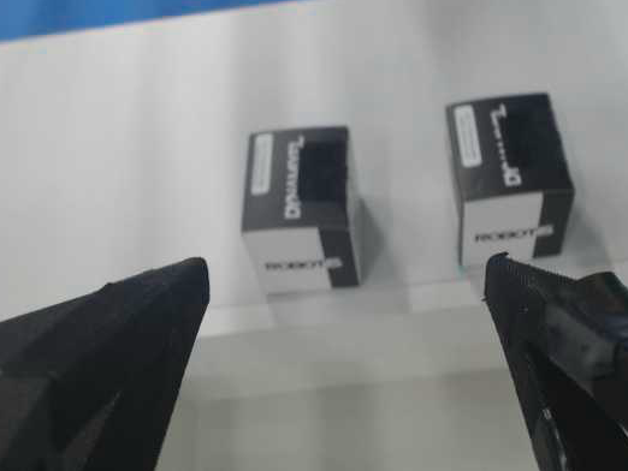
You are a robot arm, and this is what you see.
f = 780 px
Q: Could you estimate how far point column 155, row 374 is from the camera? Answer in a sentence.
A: The photo places point column 155, row 374 at a depth of 5.2 inches.
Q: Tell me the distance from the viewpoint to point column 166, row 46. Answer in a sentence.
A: The estimated depth of point column 166, row 46 from the camera is 19.4 inches.
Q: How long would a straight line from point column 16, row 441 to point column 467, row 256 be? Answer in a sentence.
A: As the crow flies, point column 16, row 441 to point column 467, row 256 is 11.8 inches.
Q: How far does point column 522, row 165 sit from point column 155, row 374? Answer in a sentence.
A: Going straight from point column 155, row 374 to point column 522, row 165 covers 9.4 inches.
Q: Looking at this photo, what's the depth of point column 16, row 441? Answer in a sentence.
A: From where the picture was taken, point column 16, row 441 is about 3.3 inches away.
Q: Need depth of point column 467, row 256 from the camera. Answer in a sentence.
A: The photo places point column 467, row 256 at a depth of 14.3 inches.
